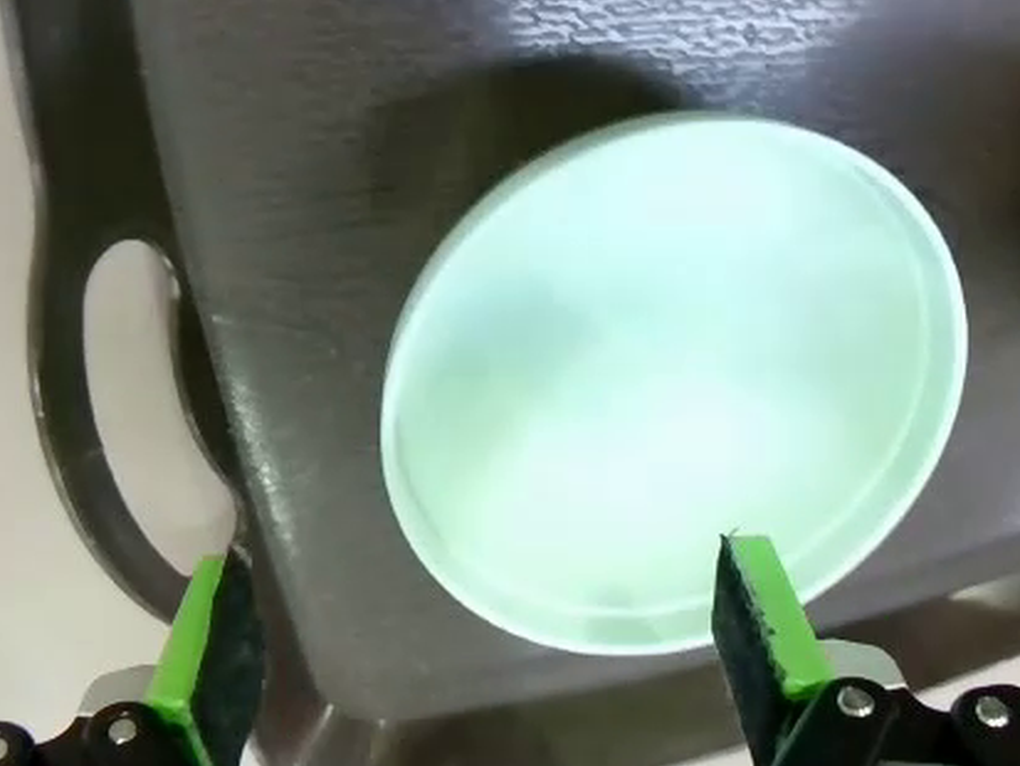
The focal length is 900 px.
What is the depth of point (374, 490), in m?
0.221
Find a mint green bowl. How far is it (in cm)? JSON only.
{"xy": [685, 334], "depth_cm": 19.2}
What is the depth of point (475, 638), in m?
0.248
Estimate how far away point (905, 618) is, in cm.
28.2
